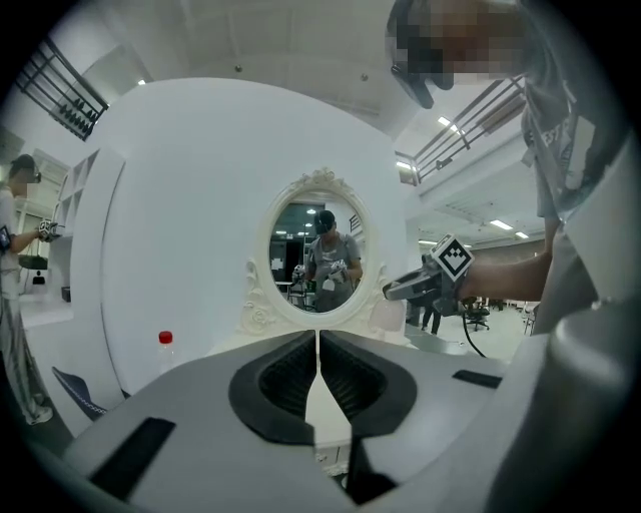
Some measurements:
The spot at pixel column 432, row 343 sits 205.1 cm from the camera.
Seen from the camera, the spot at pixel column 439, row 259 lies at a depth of 24.4 cm.
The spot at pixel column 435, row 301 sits 27.3 cm from the camera.
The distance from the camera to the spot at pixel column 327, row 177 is 66.4 cm.
